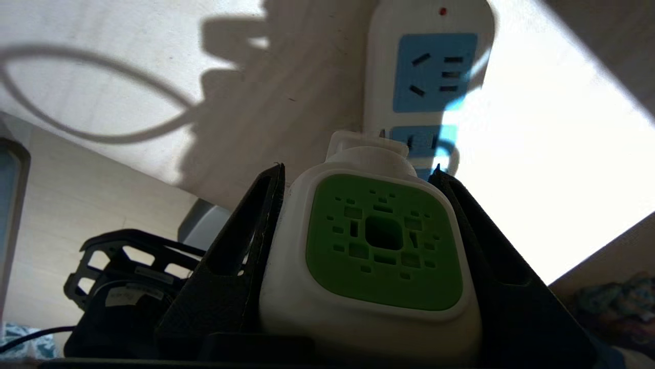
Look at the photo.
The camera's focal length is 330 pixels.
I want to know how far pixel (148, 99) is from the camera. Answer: Roughly 17.1 cm.
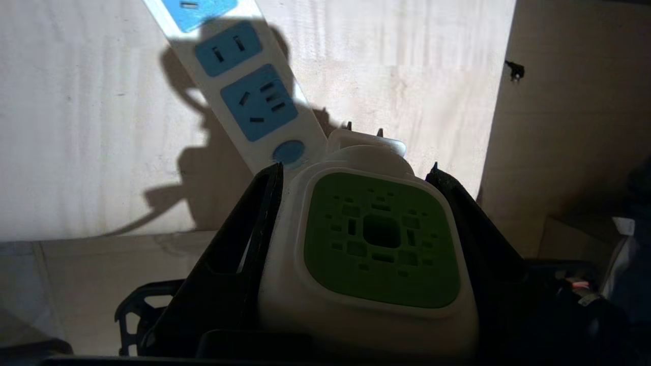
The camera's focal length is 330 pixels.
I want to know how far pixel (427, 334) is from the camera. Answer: Roughly 7.0 cm.
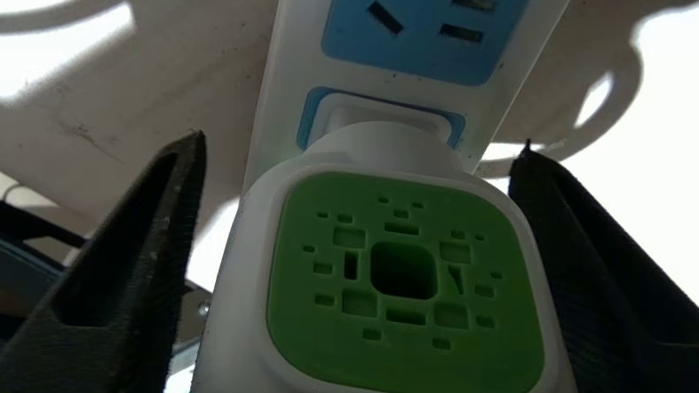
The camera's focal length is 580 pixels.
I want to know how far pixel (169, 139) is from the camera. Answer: Roughly 15.8 cm.
